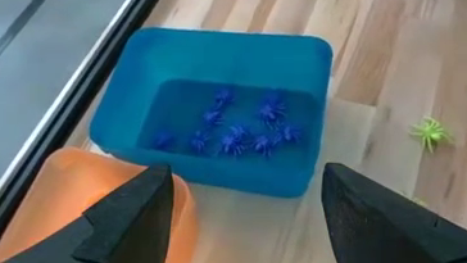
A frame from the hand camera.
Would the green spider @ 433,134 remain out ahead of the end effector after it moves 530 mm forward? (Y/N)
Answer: N
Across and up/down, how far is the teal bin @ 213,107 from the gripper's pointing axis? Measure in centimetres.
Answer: left 1.2 cm / down 7.7 cm
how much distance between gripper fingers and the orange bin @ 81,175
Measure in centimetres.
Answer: approximately 27.0 cm
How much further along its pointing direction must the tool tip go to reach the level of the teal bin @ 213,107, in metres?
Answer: approximately 0.284 m
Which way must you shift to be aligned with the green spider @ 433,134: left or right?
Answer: right
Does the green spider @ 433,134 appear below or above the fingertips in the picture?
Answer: above
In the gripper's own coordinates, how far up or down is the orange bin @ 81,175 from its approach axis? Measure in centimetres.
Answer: down 11.3 cm
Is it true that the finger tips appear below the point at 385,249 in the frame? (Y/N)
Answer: N
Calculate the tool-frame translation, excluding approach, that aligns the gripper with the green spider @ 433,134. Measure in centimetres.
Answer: right 17.3 cm / down 8.1 cm
